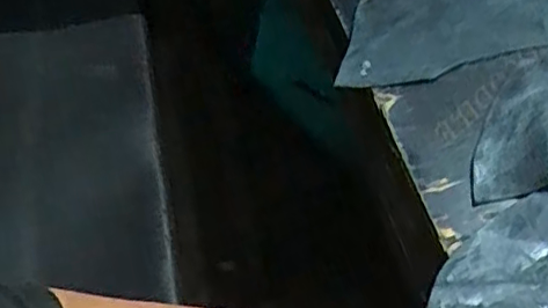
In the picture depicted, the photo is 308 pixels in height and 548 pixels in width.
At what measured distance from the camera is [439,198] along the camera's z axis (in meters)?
0.36

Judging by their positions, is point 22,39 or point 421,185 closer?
point 421,185

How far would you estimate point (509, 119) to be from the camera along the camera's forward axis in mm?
383

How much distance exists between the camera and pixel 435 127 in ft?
1.27

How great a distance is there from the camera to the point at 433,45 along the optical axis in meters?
0.42

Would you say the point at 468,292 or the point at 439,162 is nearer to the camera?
the point at 468,292

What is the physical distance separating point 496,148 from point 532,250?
6.2 centimetres

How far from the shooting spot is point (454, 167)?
37.3 centimetres

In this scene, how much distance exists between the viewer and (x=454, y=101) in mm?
396

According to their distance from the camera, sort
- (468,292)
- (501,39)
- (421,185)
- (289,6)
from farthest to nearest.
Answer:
(289,6) → (501,39) → (421,185) → (468,292)

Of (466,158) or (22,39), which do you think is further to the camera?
(22,39)

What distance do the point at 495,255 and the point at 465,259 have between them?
0.02m

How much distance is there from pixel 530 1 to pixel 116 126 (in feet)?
1.57

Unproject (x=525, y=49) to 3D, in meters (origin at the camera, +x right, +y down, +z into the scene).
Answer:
(0.155, -0.065, 0.410)

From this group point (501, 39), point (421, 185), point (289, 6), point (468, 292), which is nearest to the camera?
point (468, 292)

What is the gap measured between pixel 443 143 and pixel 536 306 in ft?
0.34

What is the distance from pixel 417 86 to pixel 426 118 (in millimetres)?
25

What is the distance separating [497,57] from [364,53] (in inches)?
3.21

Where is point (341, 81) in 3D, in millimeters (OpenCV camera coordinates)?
(41, -44, 410)

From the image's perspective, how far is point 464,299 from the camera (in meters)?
0.33

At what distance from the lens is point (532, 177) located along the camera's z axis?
35.9 cm

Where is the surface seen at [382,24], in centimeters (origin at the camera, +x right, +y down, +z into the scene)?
(6.9, -8.2, 42.9)

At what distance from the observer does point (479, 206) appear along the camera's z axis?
359 mm
